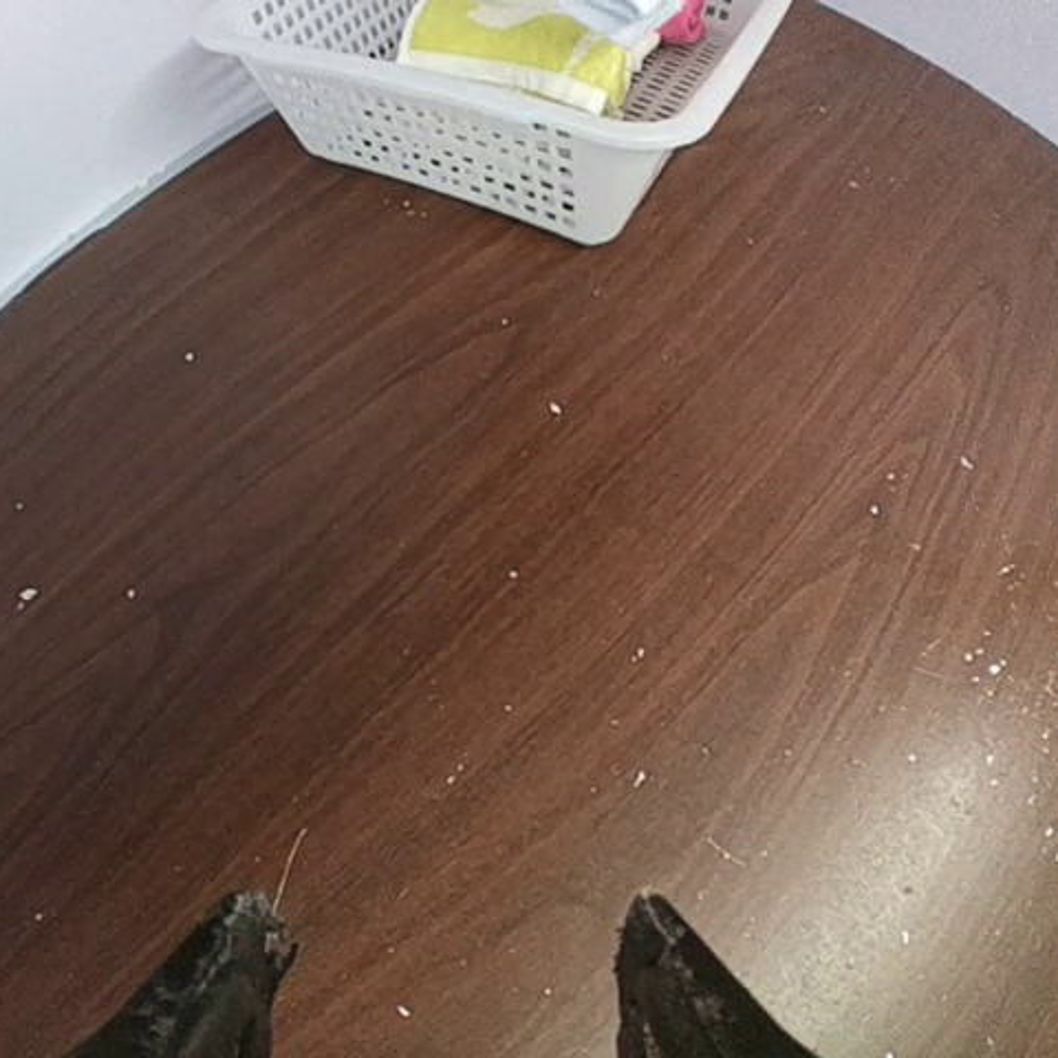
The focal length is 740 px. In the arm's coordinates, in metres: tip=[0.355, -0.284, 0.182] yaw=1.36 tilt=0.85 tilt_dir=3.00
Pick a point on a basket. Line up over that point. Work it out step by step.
Basket: pixel (543, 164)
Going straight down, the gripper lands at: (474, 894)
Error right in the picture ≈ 0.037 m
Error up in the picture ≈ 0.287 m
Picture right, in the arm's axes = (cos(yaw), sin(yaw)) = (cos(1.36), sin(1.36)) = (0.209, 0.978)
Picture up, in the arm's axes = (-sin(yaw), cos(yaw)) = (-0.978, 0.209)
Move = error right × picture right + error up × picture up = 0.037 × (0.209, 0.978) + 0.287 × (-0.978, 0.209) = (-0.273, 0.096) m
Goal = tip + move = (0.355, -0.284) + (-0.273, 0.096) = (0.082, -0.188) m
Distance to move = √((-0.273)² + 0.096²) = 0.289 m
Lined up to begin with (within 0.02 m)? 0.289 ≥ 0.02, so no
